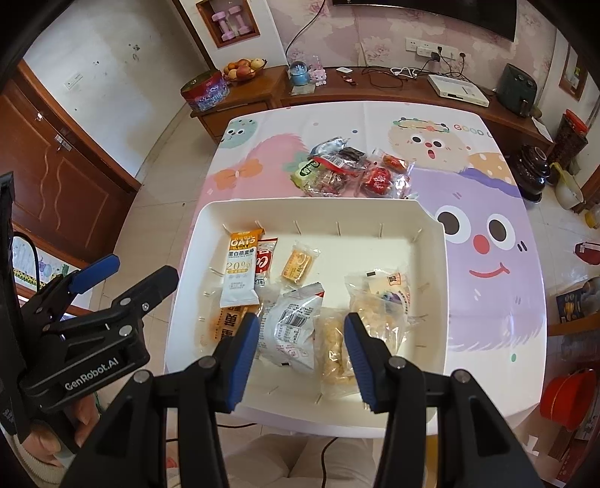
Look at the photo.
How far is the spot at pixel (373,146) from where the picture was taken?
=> About 15 inches
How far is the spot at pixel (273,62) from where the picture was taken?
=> About 39 inches
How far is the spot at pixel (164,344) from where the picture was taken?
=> About 41 inches
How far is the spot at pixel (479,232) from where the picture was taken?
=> About 11 inches
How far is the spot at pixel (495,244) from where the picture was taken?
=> About 10 inches
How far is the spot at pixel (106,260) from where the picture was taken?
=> About 6 inches
